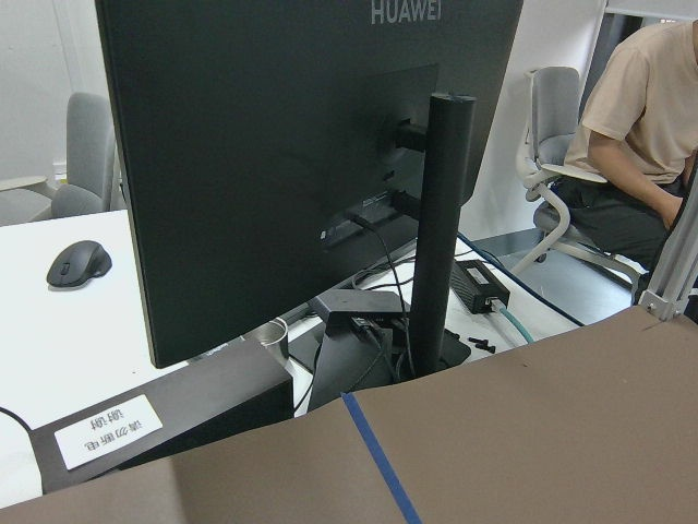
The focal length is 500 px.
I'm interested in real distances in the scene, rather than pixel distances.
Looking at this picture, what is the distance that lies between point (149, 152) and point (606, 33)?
7.052ft

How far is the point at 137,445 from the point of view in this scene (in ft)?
1.431

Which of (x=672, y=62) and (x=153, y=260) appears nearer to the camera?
(x=153, y=260)

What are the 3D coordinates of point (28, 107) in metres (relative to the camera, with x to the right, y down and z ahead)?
(-1.195, -0.568, 1.867)

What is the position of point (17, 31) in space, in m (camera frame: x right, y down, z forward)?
(-1.156, -0.797, 1.743)

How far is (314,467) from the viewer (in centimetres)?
38.4

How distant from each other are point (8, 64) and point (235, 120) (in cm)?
191.0

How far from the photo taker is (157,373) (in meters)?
0.605

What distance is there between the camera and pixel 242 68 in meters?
0.344

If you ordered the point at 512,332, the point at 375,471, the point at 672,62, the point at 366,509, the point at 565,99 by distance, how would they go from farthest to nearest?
the point at 565,99 > the point at 672,62 > the point at 512,332 > the point at 375,471 > the point at 366,509

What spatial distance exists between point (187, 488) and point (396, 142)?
1.151 feet

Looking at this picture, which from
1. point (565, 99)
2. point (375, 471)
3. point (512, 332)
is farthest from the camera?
point (565, 99)

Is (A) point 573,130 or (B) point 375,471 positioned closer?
(B) point 375,471

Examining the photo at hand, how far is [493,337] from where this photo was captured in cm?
68.7

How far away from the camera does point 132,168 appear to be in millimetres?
322

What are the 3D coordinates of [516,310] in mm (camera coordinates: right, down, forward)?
(244, 74, 741)

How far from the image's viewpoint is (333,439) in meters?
0.407

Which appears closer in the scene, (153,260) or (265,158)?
(153,260)

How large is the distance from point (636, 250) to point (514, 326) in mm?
1035

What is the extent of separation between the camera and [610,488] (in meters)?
0.379

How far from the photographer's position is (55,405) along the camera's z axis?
557 millimetres

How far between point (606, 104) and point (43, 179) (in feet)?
5.260

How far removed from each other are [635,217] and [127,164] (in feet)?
5.040
